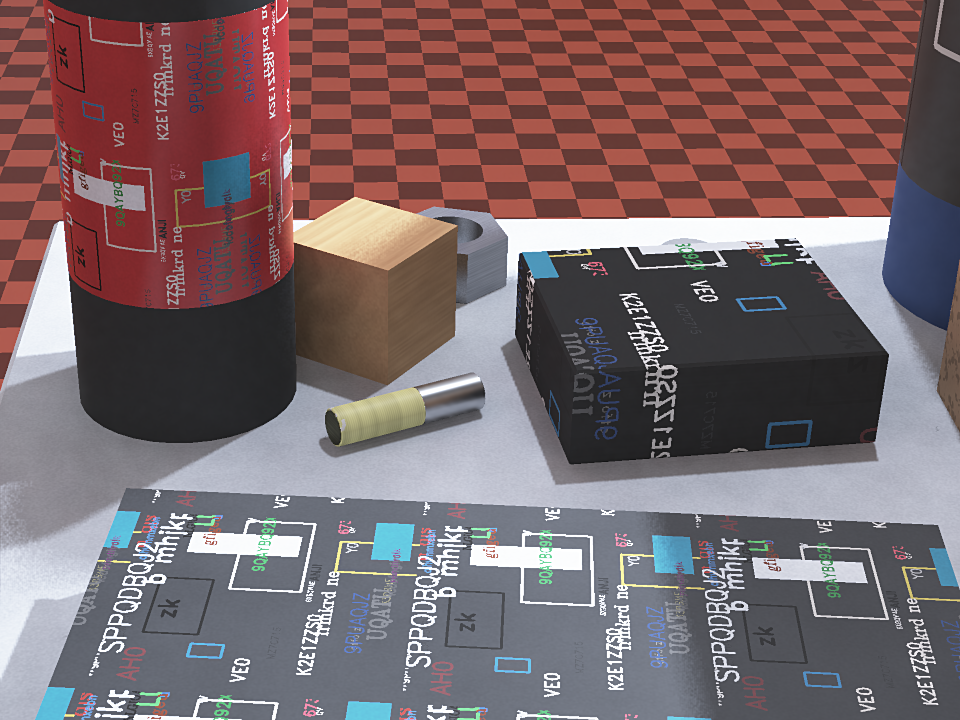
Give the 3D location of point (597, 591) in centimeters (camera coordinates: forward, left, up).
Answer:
(37.5, -2.5, -4.9)

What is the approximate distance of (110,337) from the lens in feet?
1.50

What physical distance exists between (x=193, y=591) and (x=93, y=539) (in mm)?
66

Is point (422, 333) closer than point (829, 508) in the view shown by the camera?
No

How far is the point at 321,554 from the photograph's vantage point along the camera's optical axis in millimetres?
384

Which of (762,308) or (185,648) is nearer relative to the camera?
(185,648)

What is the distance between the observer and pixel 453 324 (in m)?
0.52

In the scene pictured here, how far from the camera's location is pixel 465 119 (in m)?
2.35

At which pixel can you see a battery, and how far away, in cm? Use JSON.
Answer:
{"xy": [404, 409], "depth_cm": 47.0}

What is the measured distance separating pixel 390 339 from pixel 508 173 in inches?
67.53

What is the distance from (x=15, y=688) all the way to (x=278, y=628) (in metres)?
0.06

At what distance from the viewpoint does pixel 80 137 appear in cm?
43.3

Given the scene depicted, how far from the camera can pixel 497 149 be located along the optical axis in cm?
226.0

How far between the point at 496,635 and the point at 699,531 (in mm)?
61

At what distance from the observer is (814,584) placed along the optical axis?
0.38 metres

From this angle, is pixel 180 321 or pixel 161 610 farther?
pixel 180 321

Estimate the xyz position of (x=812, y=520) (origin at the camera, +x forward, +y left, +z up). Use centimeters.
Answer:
(40.1, -7.6, -3.7)

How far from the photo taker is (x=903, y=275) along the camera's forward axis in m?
0.55
